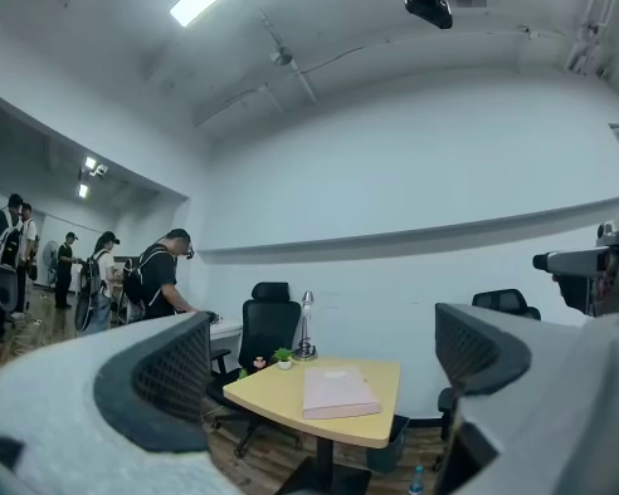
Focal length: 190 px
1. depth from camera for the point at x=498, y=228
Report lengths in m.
0.98 m
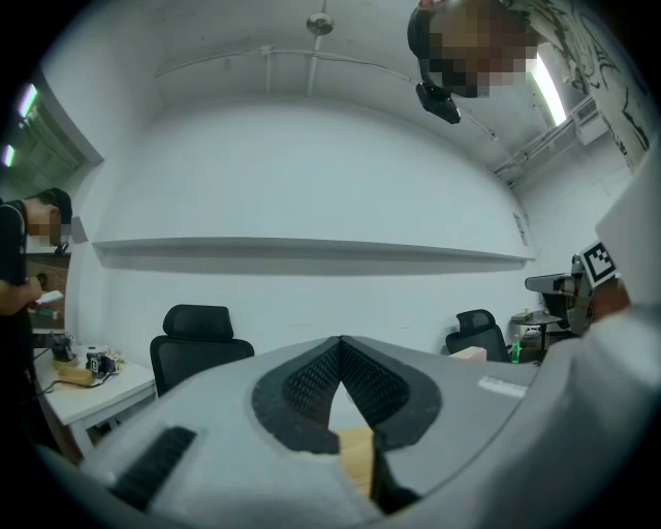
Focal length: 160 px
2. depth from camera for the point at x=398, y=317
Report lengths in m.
0.89 m
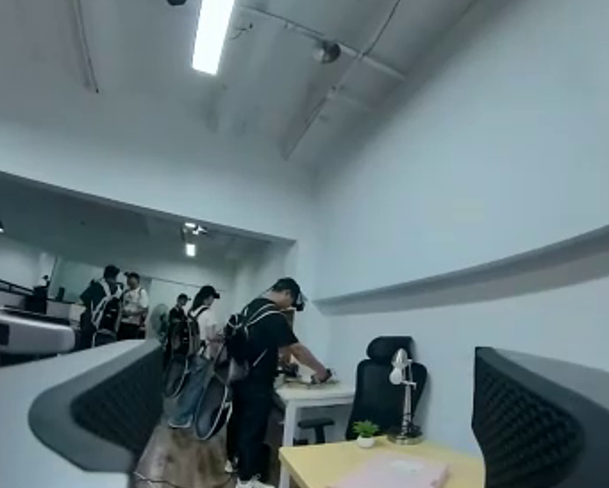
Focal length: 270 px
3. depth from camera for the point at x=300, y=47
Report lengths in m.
1.90 m
